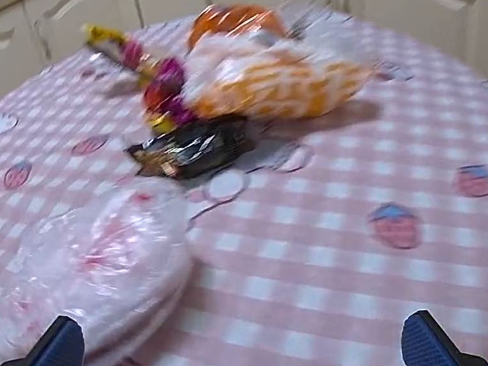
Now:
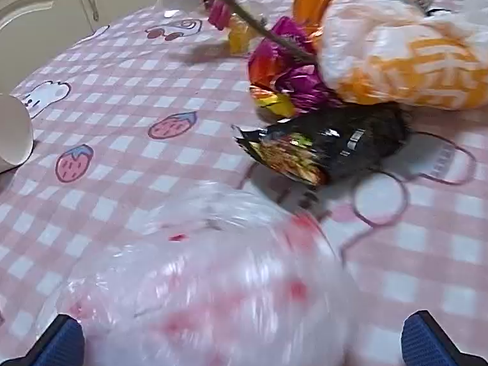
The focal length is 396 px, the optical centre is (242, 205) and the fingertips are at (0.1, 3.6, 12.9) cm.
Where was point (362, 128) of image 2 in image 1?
[213, 135]
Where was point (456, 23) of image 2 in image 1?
[295, 48]
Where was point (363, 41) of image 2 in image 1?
[213, 71]
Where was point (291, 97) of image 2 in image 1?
[171, 118]
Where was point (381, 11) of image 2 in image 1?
[228, 47]
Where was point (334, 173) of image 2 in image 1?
[192, 169]
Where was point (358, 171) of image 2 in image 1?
[214, 167]
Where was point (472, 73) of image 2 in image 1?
[309, 86]
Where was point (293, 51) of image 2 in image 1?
[173, 83]
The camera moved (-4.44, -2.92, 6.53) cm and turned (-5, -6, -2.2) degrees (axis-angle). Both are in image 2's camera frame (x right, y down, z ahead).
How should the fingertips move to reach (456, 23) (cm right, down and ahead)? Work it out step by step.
Same point in image 1: (295, 48)
Lens distortion: too large to triangulate
Estimated depth ≈ 16.2 cm
Right of the camera ≈ 10.8 cm
Down from the camera ≈ -9.1 cm
From the fingertips = (right, down, depth) - fingertips = (10.8, -9.1, 16.2) - (0.1, 3.6, 12.9) = (10.7, -12.7, 3.3) cm
Is that point where the fingertips would close? no
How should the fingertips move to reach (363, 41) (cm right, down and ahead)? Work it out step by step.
Same point in image 1: (213, 71)
Lens distortion: too large to triangulate
Estimated depth ≈ 16.0 cm
Right of the camera ≈ 5.4 cm
Down from the camera ≈ -7.3 cm
From the fingertips = (right, down, depth) - fingertips = (5.4, -7.3, 16.0) - (0.1, 3.6, 12.9) = (5.3, -10.9, 3.1) cm
Is that point where the fingertips would close? no
